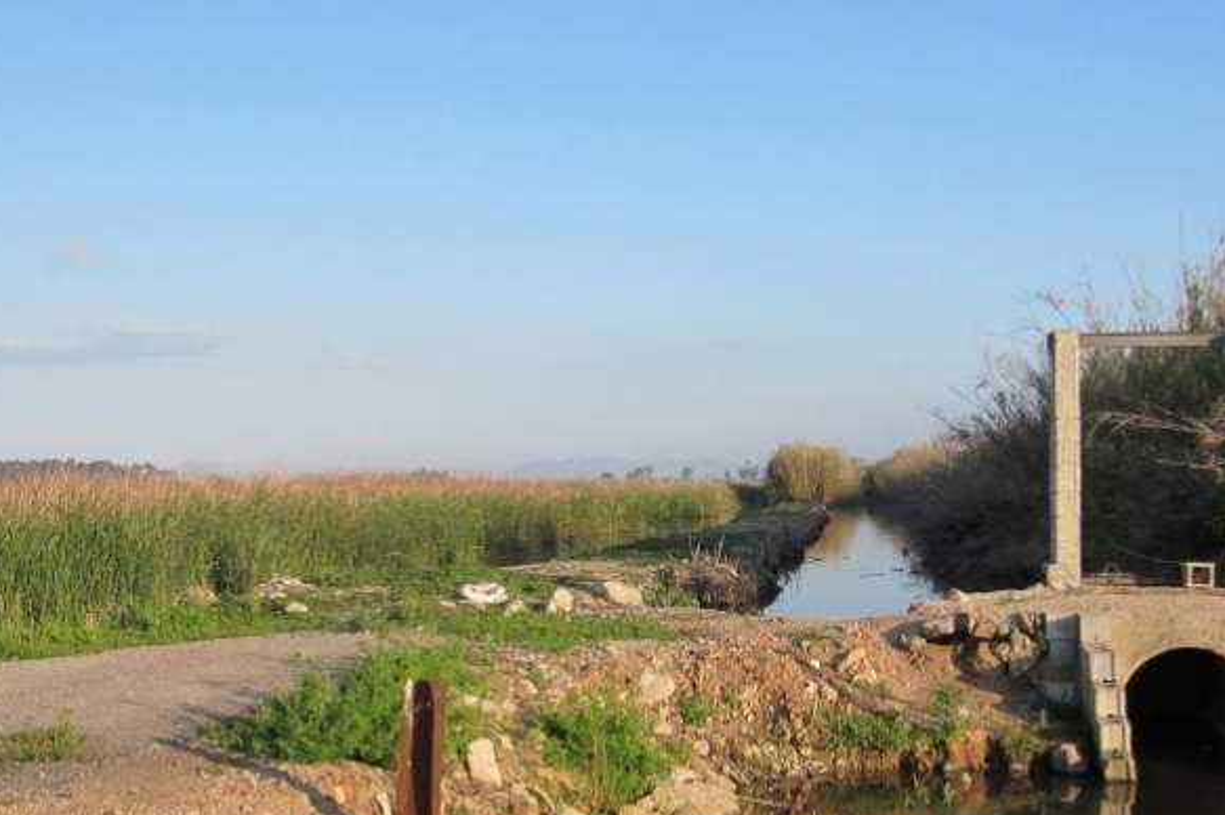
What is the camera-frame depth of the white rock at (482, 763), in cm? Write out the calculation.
Opposite edges: (480, 737), (493, 787)
Actual size parallel to the image plane ≈ 35.5 cm
Apparent size = √((493 − 480)² + (787 − 737)²) = 52 px
Focal length ≈ 1590 px
Depth = focal length × actual size / apparent size = 1590 × 35.5 / 52 = 1085.5 cm
